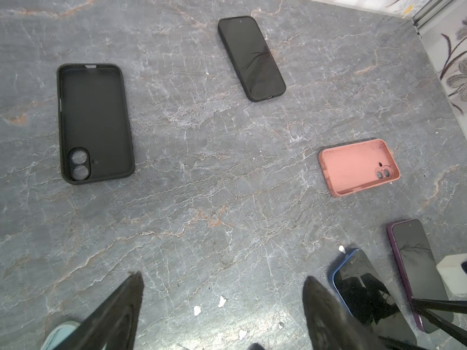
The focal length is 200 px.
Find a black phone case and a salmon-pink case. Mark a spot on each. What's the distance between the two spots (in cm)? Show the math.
Black phone case: at (94, 124), depth ≈ 24.3 cm
Salmon-pink case: at (359, 166), depth ≈ 33.7 cm
Gap across the image ≈ 39.7 cm
Depth gap = 33.7 − 24.3 = 9.4 cm
Total distance = √(gap across the image² + depth gap²) = √(39.7² + 9.4²) = 40.8 cm
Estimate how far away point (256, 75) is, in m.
0.324
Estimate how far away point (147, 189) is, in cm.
24.3
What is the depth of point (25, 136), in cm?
22.4
